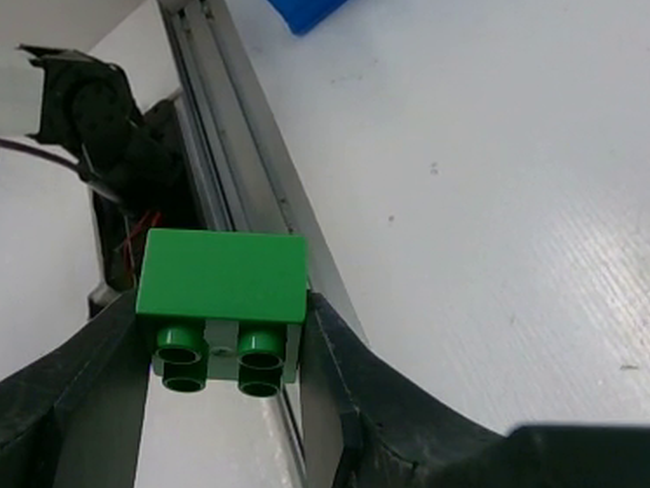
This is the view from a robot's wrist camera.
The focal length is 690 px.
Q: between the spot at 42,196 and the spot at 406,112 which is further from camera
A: the spot at 42,196
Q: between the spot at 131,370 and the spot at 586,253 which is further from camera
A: the spot at 586,253
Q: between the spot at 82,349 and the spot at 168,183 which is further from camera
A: the spot at 168,183
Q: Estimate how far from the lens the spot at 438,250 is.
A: 403 mm
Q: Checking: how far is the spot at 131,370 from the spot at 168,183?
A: 444 mm
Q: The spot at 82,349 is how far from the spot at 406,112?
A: 388 mm
